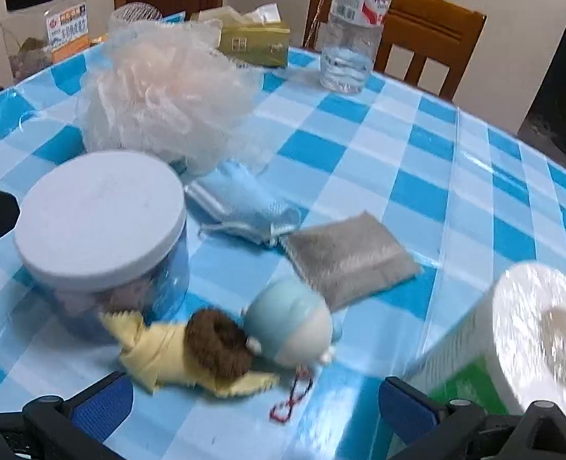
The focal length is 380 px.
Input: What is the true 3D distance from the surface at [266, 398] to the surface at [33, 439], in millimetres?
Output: My estimate is 149 mm.
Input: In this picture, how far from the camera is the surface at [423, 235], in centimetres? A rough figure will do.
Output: Maybe 31 cm.
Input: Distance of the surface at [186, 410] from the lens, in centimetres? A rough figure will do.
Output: The surface at [186, 410] sits about 19 cm away.
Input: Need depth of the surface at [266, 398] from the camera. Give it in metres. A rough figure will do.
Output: The depth is 0.20 m.
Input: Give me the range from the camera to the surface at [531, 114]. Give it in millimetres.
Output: Looks like 2791 mm.
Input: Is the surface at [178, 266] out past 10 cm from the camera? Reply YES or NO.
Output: YES.
